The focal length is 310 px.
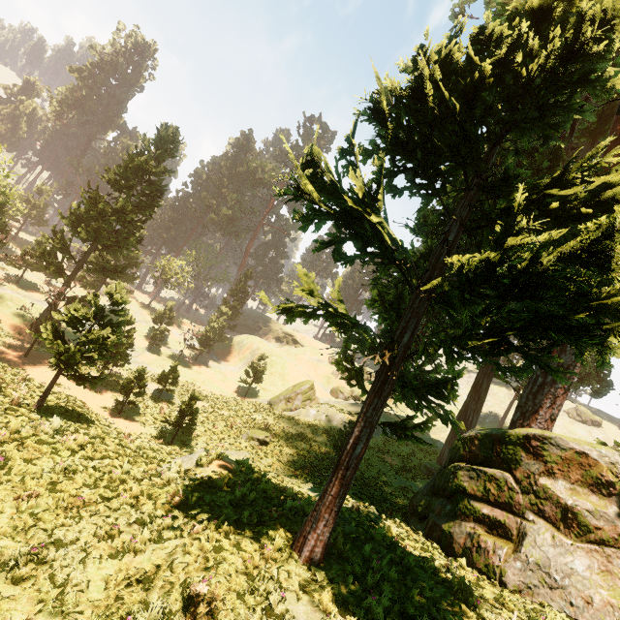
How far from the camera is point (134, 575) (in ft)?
18.2

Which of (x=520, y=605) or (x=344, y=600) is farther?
(x=520, y=605)

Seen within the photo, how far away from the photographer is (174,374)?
87.1ft

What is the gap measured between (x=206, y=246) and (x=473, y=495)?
67341 mm

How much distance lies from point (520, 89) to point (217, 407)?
2967cm

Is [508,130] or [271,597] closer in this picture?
[271,597]

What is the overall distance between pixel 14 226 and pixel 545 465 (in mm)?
93226

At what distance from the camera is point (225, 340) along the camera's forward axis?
53.6m

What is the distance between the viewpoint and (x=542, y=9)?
6.95m

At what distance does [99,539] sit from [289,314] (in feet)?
24.9

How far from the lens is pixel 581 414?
63.7 meters

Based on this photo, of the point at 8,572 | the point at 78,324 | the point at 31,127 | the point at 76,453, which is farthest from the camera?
the point at 31,127

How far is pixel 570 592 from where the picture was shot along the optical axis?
27.8 feet

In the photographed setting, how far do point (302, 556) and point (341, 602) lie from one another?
1.21 metres

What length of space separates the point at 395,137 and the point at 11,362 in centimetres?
2901

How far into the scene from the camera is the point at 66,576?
5.17m

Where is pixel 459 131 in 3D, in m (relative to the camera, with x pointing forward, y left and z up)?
(7.60, -3.67, 4.38)

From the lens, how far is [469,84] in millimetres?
6801

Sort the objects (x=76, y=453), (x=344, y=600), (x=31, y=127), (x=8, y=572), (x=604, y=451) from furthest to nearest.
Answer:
1. (x=31, y=127)
2. (x=604, y=451)
3. (x=76, y=453)
4. (x=344, y=600)
5. (x=8, y=572)

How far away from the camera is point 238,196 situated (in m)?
63.0

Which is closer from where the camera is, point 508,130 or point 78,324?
point 508,130

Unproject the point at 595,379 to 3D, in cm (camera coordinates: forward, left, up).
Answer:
(3219, -2962, -719)

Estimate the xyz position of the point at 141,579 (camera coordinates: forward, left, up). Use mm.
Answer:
(5504, 2984, -4790)
